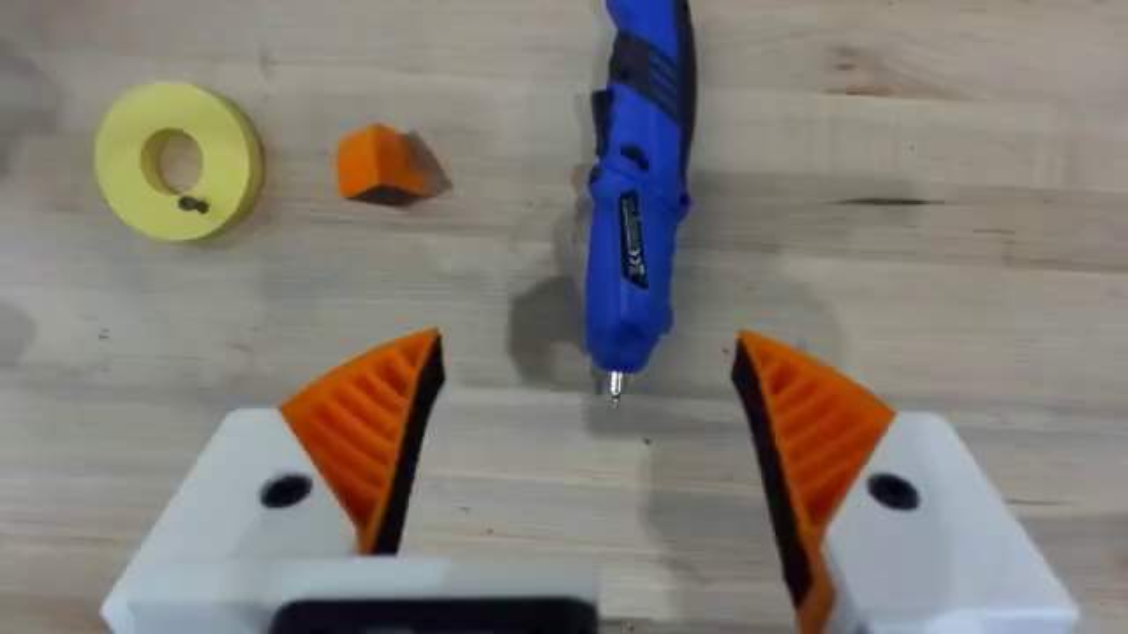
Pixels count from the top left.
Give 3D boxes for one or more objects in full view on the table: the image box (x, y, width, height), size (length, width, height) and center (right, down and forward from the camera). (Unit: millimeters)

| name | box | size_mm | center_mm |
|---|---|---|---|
| orange block | [337, 125, 91, 81] | [36, 24, 86] | [-94, -77, 332] |
| yellow tape roll | [95, 83, 168, 158] | [91, 86, 20] | [-217, -87, 369] |

